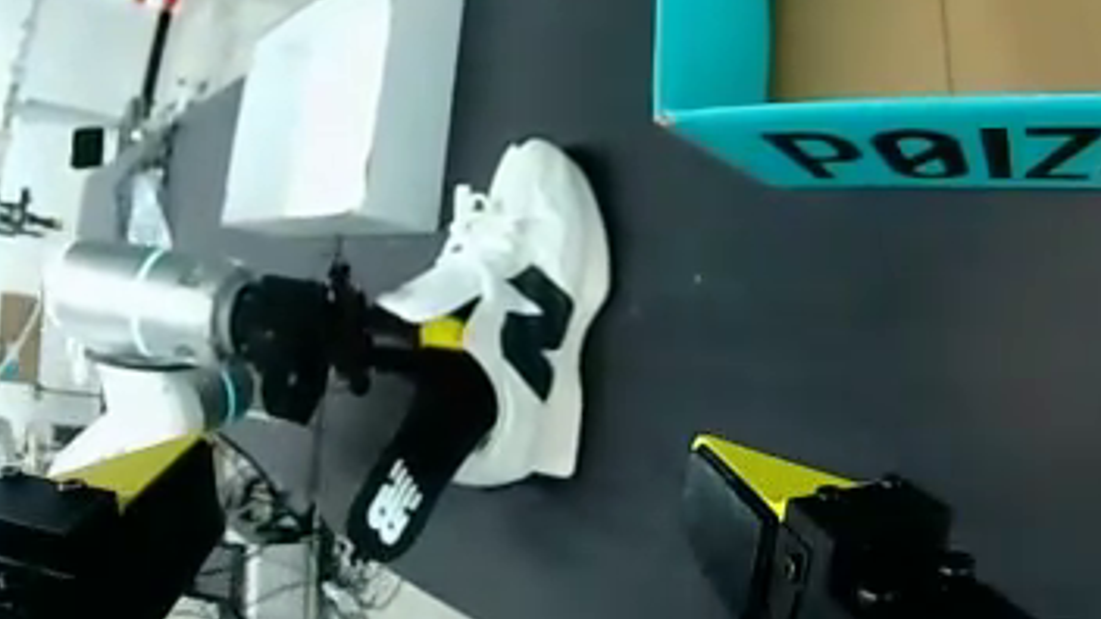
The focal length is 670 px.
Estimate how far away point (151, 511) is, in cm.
8.5
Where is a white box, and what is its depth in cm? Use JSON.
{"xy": [342, 132], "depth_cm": 88.1}
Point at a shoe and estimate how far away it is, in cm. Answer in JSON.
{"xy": [523, 267], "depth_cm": 50.8}
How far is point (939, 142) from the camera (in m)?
0.26
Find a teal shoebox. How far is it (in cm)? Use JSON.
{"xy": [821, 73], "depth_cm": 40.7}
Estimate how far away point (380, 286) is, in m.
0.77
